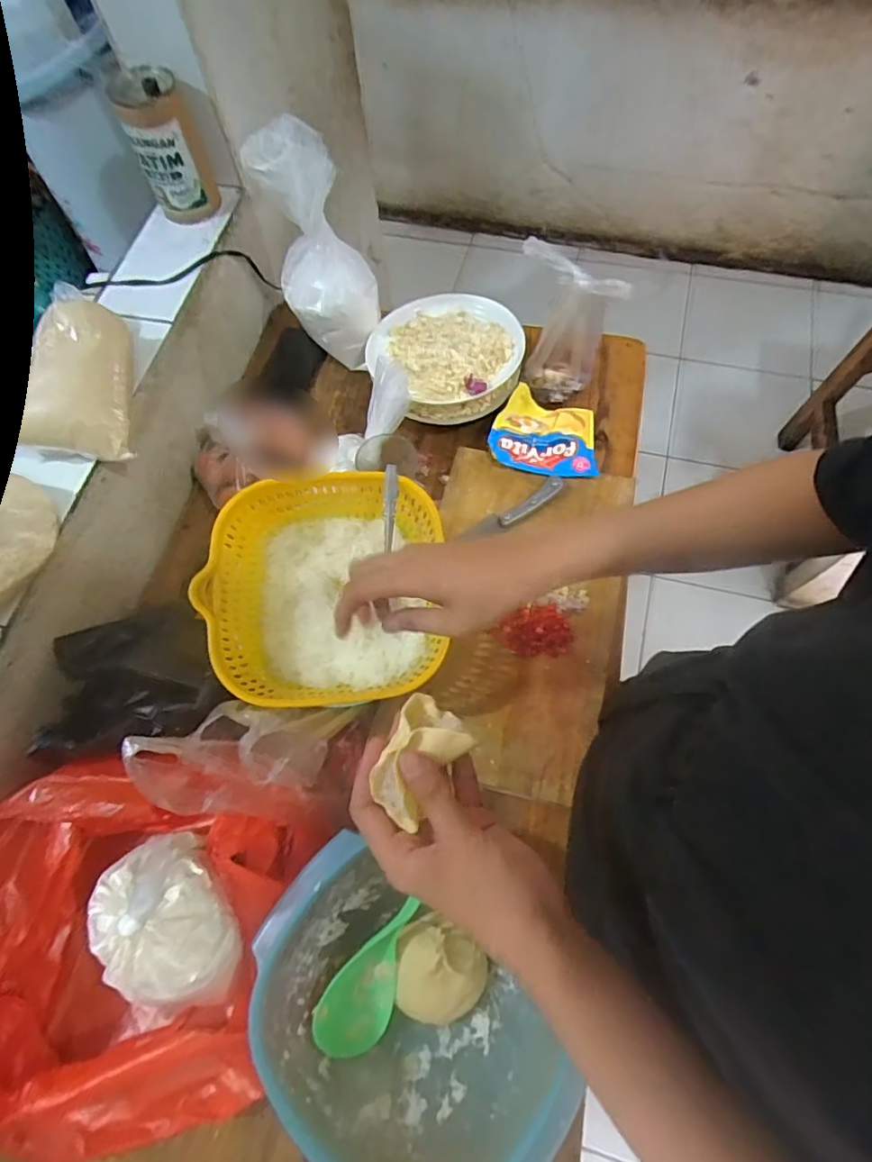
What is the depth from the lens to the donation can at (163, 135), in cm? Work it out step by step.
Edge pixels: (129, 67), (201, 221)
Physical size across the view ~ 21.2 cm
Size in pixels = sqrt((201 - 129)**2 + (221 - 67)**2) = 170 px
Focal length ~ 550 px
Depth = focal length * physical size / size in pixels = 550 * 21.2 / 170 = 68.6 cm
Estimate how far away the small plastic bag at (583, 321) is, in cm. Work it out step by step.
Edge pixels: (543, 240), (543, 405)
Physical size across the view ~ 21.5 cm
Size in pixels = 405 - 240 = 165 px
Depth = focal length * physical size / size in pixels = 550 * 21.5 / 165 = 71.7 cm
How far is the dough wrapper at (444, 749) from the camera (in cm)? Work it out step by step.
Edge pixels: (451, 712), (385, 814)
Physical size across the view ~ 7.3 cm
Size in pixels = sqrt((451 - 385)**2 + (814 - 712)**2) = 121 px
Depth = focal length * physical size / size in pixels = 550 * 7.3 / 121 = 33.2 cm
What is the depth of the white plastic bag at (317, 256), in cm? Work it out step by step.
Edge pixels: (268, 122), (359, 368)
Physical size across the view ~ 34.6 cm
Size in pixels = sqrt((359 - 268)**2 + (368 - 122)**2) = 262 px
Depth = focal length * physical size / size in pixels = 550 * 34.6 / 262 = 72.6 cm
